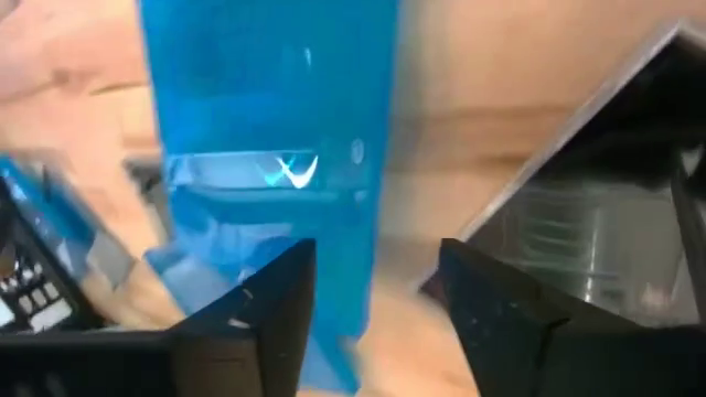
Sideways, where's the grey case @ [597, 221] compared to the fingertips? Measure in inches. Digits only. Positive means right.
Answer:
2.9
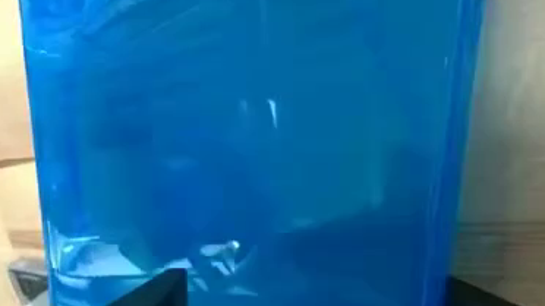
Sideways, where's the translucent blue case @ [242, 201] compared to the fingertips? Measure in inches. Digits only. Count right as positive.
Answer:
-0.7
